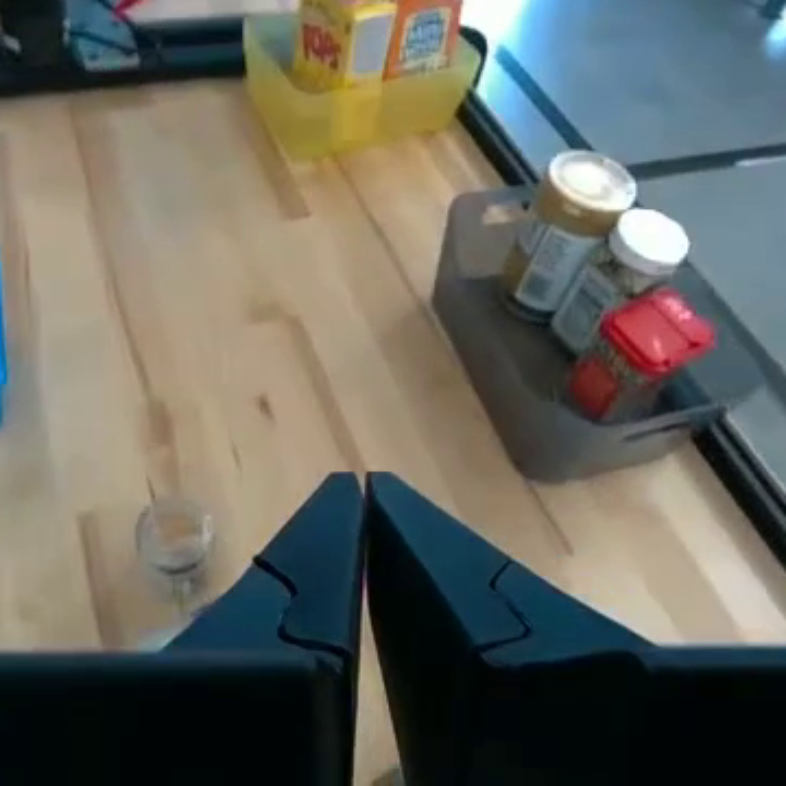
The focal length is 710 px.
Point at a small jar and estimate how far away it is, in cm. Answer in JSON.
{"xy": [645, 252], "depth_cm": 42.9}
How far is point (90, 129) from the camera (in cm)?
60.7
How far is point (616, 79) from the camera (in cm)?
244.1
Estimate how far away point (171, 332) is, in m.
0.492
